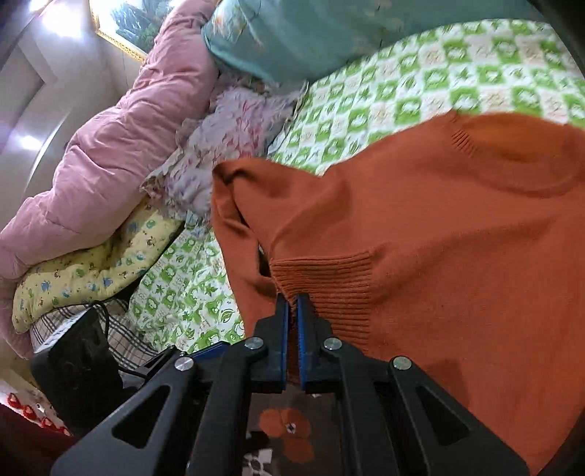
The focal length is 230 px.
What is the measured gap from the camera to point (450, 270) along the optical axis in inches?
3.90

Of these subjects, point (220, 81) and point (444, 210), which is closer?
point (444, 210)

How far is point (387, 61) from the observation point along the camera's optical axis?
8.36 inches

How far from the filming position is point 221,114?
0.45 meters

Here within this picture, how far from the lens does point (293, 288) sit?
12.8cm

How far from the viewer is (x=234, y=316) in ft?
0.85

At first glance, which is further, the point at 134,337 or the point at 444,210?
the point at 134,337

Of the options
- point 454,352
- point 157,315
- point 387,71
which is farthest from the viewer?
point 157,315

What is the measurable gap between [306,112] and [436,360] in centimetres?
38.7

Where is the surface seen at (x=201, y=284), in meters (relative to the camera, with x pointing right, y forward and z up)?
(-0.151, 0.360, -0.071)

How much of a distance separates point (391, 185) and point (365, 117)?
5.90 inches

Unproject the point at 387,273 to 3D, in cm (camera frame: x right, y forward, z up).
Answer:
(5.3, 11.4, -1.6)

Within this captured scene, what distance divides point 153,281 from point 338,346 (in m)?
0.55

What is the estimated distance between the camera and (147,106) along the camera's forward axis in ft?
1.32

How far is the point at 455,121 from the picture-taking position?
129 mm

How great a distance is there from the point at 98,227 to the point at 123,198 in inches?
4.18

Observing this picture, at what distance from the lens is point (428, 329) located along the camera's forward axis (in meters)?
0.10
